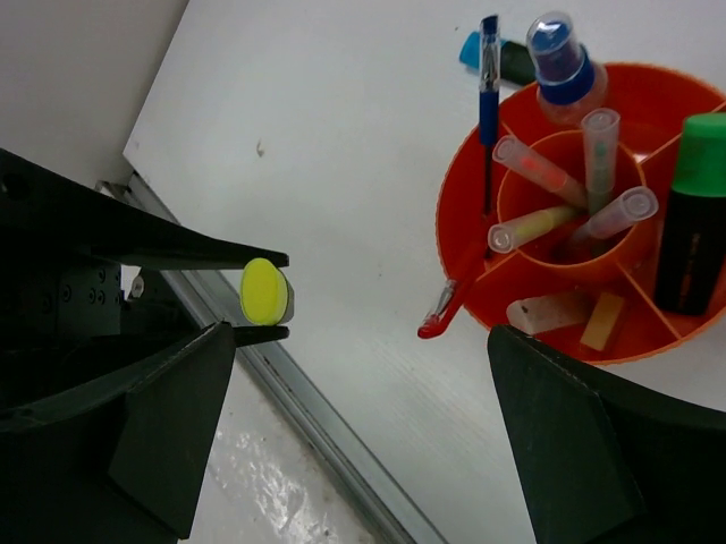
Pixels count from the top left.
Prompt: Report the distance the green-capped highlighter lies ahead of the fingertips along the gripper's heading. Give it in inches.
Response: 2.7in.

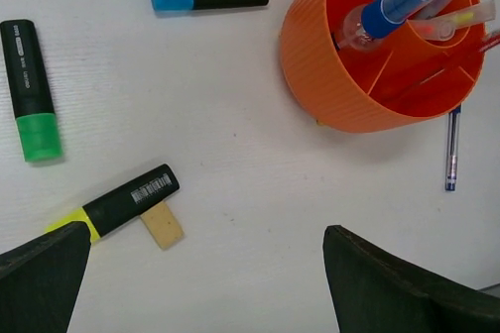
Prompt: Report the distance the tub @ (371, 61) lies ahead of the fingertips along the gripper's heading. Give it in inches.
Response: 6.5in.

